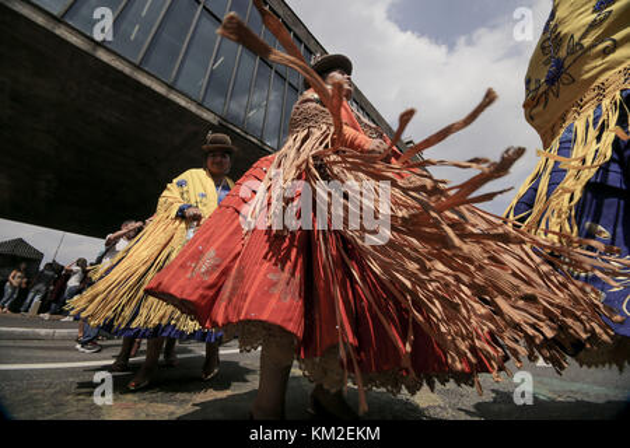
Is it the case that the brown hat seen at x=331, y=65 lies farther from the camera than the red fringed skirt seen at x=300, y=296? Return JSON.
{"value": true}
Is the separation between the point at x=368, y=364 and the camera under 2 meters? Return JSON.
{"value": true}
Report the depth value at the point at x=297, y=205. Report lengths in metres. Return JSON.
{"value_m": 1.25}
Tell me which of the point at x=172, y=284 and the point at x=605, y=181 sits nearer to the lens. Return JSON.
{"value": "point at x=172, y=284"}
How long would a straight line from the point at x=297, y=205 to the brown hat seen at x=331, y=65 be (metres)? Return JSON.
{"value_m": 0.94}
